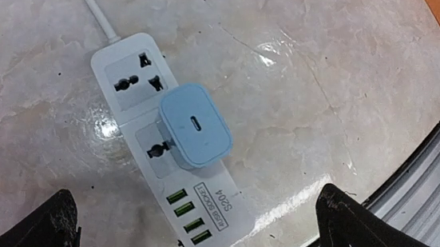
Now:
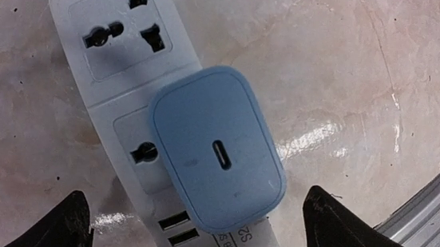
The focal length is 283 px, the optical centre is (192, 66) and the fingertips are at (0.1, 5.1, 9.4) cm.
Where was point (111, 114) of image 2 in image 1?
[134, 128]
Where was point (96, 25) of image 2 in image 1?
[121, 77]
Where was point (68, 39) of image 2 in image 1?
[105, 86]
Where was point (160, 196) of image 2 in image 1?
[167, 179]
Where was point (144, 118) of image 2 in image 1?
[153, 129]
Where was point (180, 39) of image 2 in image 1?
[172, 83]
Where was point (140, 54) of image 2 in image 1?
[149, 93]
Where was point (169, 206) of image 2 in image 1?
[173, 185]
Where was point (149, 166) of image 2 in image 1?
[159, 160]
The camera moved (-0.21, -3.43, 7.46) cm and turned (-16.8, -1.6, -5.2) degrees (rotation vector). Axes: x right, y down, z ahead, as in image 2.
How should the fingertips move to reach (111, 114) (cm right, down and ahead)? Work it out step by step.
In image 1: (134, 128)
Lens distortion: small
Corrected for the turn = (134, 128) rotated by (16.8, 1.6, 5.2) degrees = (142, 39)
Disparity in y = 39 - 114 = -75 px
Pixels from centre = 39 - 66 = -27 px
Depth = (focal length * move down - pixels from centre * move ahead) / disparity = (283 * (-3.43) - (-27) * 7.46) / (-75) = (-970.69 - (-201.42)) / (-75) = -769.27 / (-75) = 10.3 cm
Right of the camera ~ -3.1 cm
Down from the camera ~ 1.8 cm
Offset = (right, down, depth) - fingertips = (-3.1, 1.8, 10.3) - (0.1, 5.1, 9.4) = (-3.2, -3.3, 0.9) cm
Between the fingers? no
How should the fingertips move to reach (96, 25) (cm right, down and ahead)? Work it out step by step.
In image 1: (121, 77)
Lens distortion: too large to triangulate
Depth by eye ~ 10.7 cm
Right of the camera ~ -3.8 cm
Down from the camera ~ -1.6 cm
Offset = (right, down, depth) - fingertips = (-3.8, -1.6, 10.7) - (0.1, 5.1, 9.4) = (-3.9, -6.7, 1.3) cm
Between the fingers? no
